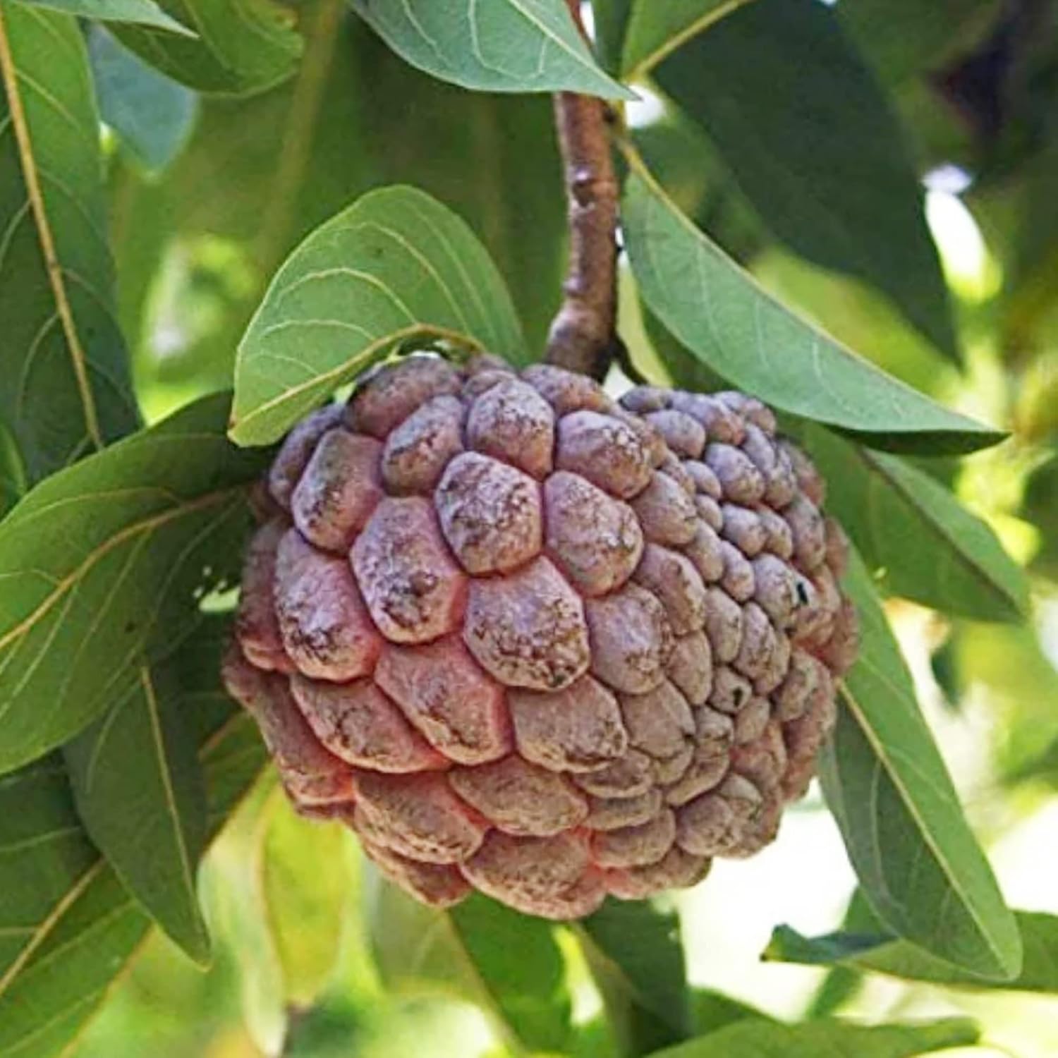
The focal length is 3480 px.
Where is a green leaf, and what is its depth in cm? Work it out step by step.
Location: (909, 810)
Edge pixels: (852, 556), (979, 975)
Span in the image = √((979 - 852)² + (975 - 556)²) = 438 px
Real span ≈ 6.2 cm
Depth = focal length · real span / span in the image = 3480 · 6.2 / 438 = 49.3 cm
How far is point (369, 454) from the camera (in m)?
0.441
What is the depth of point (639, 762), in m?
0.436
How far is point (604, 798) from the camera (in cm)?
43.9
